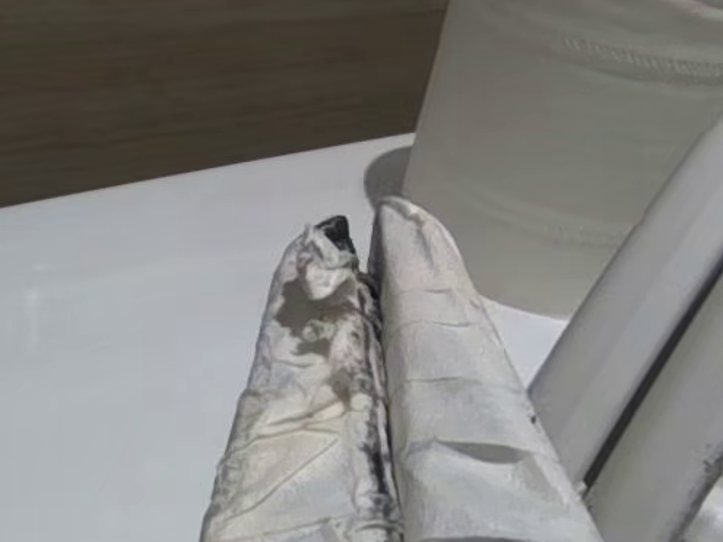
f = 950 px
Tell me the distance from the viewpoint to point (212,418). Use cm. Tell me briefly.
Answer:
Point (212,418) sits 22.9 cm from the camera.
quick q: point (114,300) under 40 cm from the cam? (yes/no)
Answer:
yes
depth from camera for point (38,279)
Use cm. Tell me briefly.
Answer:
The picture puts point (38,279) at a depth of 26.1 cm.
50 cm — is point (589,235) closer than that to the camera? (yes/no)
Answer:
yes
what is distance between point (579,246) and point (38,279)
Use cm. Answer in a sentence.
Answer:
The direct distance between point (579,246) and point (38,279) works out to 15.7 cm.
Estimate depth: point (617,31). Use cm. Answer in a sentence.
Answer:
As far as I can tell, point (617,31) is 25.8 cm from the camera.
